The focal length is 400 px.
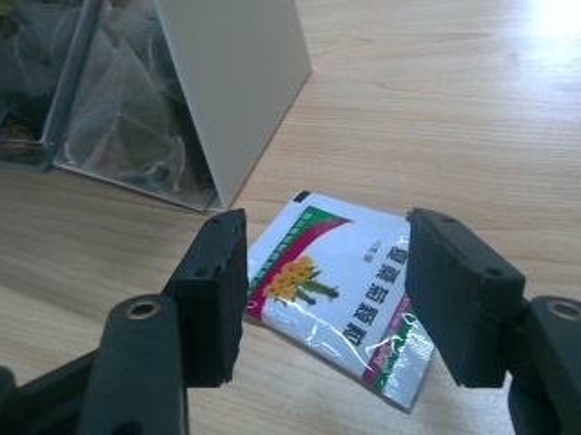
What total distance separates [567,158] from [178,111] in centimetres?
17.1

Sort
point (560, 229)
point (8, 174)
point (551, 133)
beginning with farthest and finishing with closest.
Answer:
point (8, 174)
point (551, 133)
point (560, 229)

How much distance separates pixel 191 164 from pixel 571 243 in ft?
0.529

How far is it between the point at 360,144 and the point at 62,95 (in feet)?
0.449

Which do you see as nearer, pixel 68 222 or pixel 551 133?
pixel 551 133

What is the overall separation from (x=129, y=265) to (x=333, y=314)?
0.365 feet

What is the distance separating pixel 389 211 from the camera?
0.176 m

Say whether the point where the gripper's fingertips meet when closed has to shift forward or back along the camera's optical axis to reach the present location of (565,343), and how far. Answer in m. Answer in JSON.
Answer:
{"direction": "back", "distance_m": 0.060}

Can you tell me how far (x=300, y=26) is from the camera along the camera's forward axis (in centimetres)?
24.2

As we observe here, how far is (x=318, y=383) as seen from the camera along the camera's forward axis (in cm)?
13.9

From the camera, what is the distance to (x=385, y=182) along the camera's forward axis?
188 millimetres

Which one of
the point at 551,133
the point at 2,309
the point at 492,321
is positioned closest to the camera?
the point at 492,321

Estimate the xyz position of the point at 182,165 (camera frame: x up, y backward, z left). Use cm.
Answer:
(2.4, -18.2, 4.9)

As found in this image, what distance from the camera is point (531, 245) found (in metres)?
0.150

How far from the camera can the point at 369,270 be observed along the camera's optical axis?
15.1 cm

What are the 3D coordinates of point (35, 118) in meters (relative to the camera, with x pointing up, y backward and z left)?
(0.043, -0.170, 0.110)

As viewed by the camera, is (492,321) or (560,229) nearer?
(492,321)

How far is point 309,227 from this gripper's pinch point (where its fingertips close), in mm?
62

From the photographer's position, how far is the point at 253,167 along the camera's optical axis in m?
0.217

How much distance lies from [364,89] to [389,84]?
0.015 meters

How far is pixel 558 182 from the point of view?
163 mm

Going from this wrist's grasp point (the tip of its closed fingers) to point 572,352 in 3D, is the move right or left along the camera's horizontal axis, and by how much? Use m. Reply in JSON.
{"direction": "right", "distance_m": 0.026}

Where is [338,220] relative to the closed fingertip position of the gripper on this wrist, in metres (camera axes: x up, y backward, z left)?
(0.005, -0.061, -0.011)

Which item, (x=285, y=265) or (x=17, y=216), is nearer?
(x=285, y=265)

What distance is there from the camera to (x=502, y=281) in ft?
0.206

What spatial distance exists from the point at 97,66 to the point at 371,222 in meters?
0.120

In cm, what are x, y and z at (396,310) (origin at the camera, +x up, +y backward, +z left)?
(-3.3, -14.0, -3.8)
